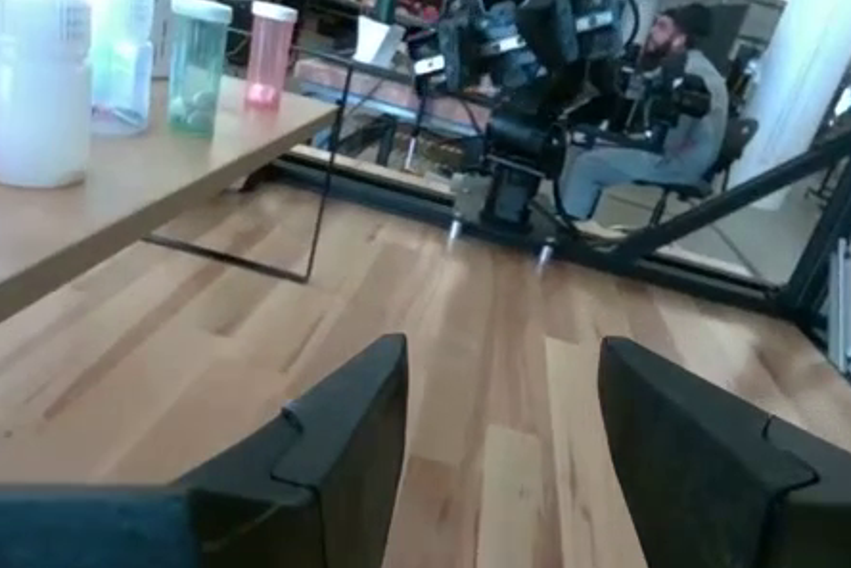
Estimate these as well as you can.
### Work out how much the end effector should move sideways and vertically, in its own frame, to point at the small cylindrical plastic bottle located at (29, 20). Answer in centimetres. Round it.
14 to the left, then 6 up

